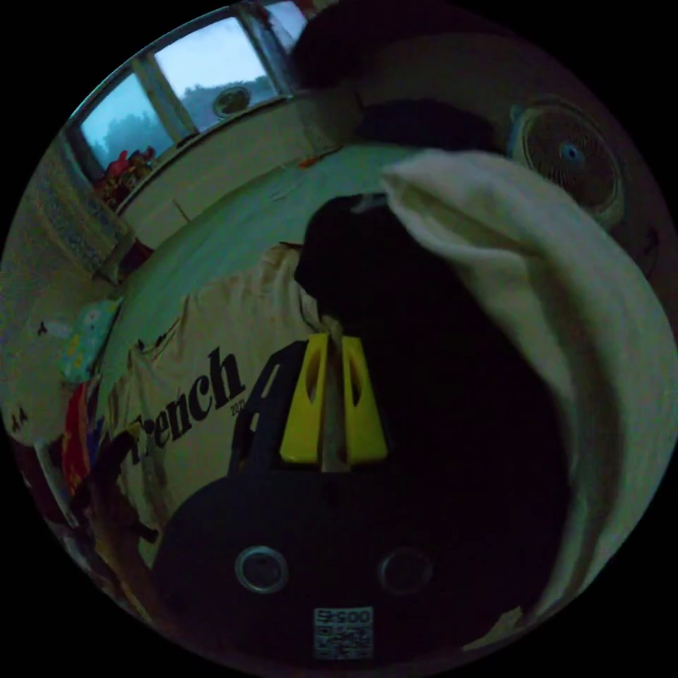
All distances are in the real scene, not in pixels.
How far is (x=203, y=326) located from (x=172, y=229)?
1.73 metres

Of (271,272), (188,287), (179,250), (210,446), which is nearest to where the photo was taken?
(210,446)

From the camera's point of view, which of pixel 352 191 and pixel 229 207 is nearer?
pixel 352 191

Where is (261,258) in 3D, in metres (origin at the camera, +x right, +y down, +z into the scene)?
(-0.191, -0.217, 0.461)

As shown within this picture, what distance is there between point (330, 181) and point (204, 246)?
62.1cm

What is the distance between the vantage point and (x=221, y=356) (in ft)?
1.13

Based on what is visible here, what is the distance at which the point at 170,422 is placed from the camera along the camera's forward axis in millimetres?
325

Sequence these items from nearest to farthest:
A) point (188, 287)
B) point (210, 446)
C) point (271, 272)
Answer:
point (210, 446)
point (271, 272)
point (188, 287)

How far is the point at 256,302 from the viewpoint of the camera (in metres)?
0.37

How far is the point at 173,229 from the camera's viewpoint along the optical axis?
4.079 ft

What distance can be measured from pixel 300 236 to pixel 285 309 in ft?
0.82

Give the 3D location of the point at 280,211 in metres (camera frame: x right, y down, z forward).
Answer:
(-0.203, -0.482, 0.618)

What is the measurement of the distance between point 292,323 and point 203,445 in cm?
27.3

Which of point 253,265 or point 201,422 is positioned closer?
point 201,422

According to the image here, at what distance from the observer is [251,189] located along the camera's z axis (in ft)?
3.34

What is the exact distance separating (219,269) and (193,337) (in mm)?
257

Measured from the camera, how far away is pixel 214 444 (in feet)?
0.89

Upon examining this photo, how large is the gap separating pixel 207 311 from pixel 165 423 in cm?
28.4

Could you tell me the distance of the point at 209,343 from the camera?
37.6 centimetres

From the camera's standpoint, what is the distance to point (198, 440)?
28.7 cm

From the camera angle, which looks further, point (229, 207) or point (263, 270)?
point (229, 207)

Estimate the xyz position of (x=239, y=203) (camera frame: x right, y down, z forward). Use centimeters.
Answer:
(-56.9, -81.8, 91.4)

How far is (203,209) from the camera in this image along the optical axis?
1.25m
